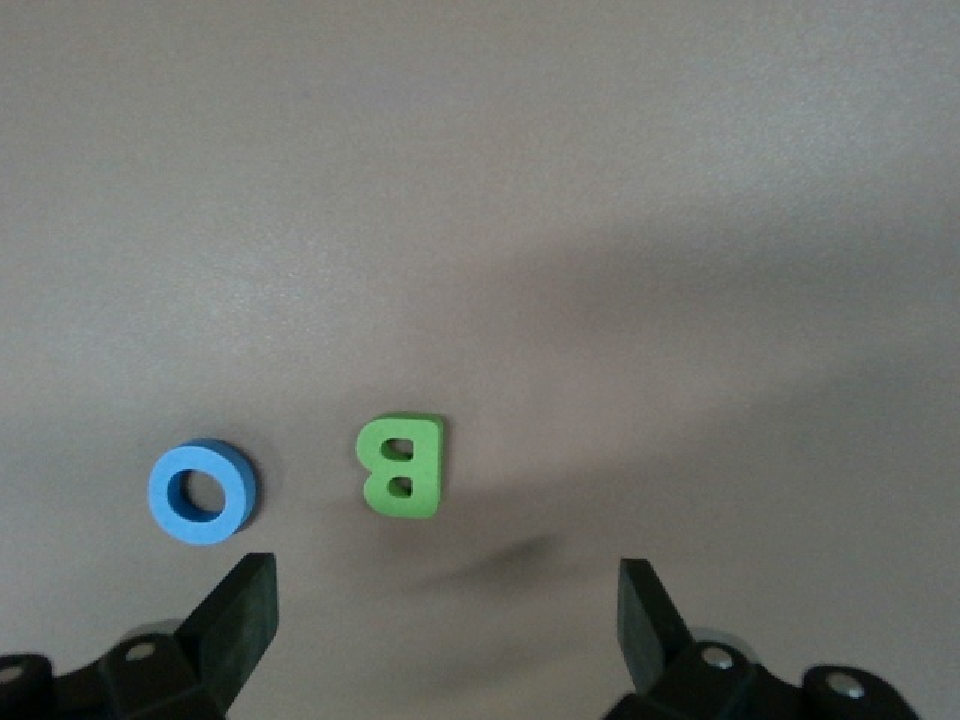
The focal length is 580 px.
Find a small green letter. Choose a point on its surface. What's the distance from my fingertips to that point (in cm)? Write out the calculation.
Where the fingertips would meet: pixel (448, 586), depth ≈ 16.4 cm
Small green letter: pixel (401, 488), depth ≈ 17.9 cm
Ahead = object depth − fingertip depth = 17.9 − 16.4 = 1.5 cm
Right of the fingertips ≈ -1.5 cm
Down from the fingertips ≈ -2.5 cm
Total distance = √(ahead² + right² + down²) = √(1.5² + (-1.5)² + (-2.5)²) = 3.3 cm
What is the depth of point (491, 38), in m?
0.163
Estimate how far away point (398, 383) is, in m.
0.178
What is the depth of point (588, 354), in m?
0.175
